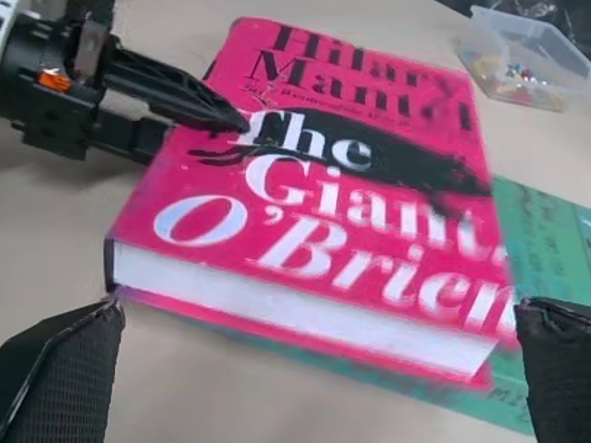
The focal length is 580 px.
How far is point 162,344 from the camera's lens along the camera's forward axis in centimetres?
24.3

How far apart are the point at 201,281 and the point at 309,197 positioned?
0.07 m

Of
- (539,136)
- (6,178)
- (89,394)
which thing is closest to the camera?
(89,394)

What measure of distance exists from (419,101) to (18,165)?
233 mm

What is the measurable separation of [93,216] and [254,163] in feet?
0.29

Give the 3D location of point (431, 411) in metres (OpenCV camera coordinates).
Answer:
(0.062, 0.087, 0.259)

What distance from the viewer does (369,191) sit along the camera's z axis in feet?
0.91

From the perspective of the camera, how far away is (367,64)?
1.222 ft

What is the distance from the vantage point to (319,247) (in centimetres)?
24.1

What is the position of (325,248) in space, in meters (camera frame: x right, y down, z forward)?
(0.012, 0.012, 0.241)

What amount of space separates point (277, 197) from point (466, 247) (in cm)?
9.0

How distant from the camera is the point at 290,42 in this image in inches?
14.42

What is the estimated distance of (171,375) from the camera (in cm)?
23.3

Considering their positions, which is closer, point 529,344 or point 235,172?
point 529,344

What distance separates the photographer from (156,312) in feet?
0.83

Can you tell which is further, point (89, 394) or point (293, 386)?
point (293, 386)

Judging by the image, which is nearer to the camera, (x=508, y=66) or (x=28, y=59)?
(x=28, y=59)

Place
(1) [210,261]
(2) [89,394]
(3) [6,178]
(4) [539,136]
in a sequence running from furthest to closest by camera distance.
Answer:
(4) [539,136], (3) [6,178], (1) [210,261], (2) [89,394]

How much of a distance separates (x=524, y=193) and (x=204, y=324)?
23.5cm

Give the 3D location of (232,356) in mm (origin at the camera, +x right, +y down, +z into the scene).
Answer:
(-28, 60, 249)

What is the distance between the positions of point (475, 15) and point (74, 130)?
45.6 centimetres

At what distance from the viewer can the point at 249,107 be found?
0.30m

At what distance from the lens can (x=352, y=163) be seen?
291 mm
